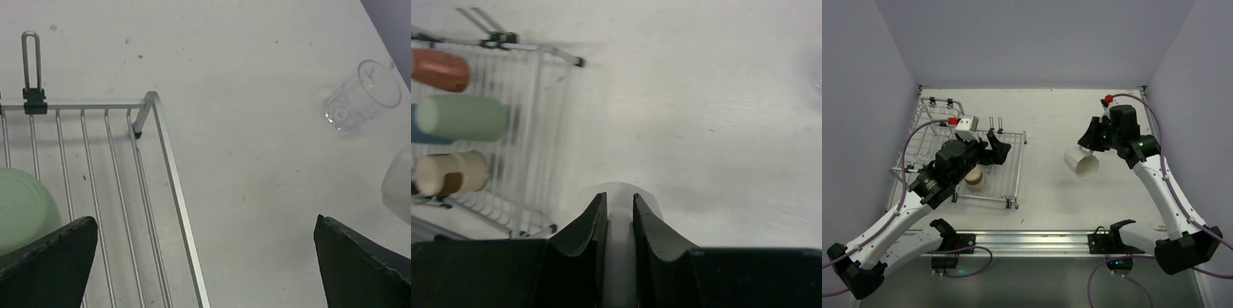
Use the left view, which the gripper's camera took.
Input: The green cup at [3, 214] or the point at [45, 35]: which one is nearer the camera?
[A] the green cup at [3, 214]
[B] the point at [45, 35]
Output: A
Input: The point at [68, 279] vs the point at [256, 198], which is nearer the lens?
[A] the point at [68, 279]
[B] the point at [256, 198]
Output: A
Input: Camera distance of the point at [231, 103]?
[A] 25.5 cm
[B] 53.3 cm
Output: B
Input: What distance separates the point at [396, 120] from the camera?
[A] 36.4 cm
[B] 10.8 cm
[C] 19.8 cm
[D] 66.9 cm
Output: D
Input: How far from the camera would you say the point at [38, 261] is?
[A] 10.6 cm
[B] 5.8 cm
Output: A
